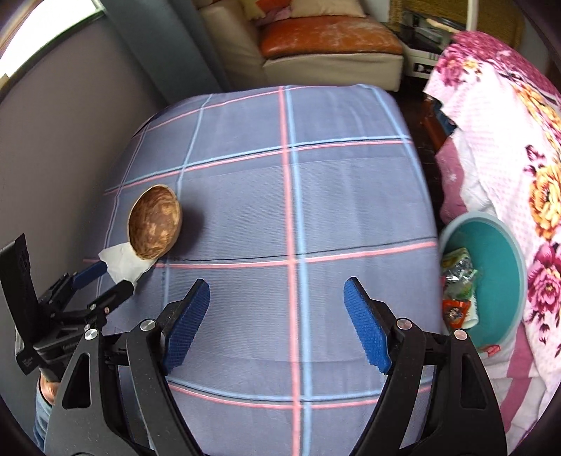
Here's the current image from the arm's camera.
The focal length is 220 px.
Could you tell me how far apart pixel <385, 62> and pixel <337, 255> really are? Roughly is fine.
37 inches
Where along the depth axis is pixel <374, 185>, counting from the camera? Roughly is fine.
9 inches
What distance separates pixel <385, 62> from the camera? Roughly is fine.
25 inches
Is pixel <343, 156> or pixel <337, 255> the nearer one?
pixel <337, 255>
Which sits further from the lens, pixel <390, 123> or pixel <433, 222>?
pixel <390, 123>
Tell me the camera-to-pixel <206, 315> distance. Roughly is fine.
9 inches
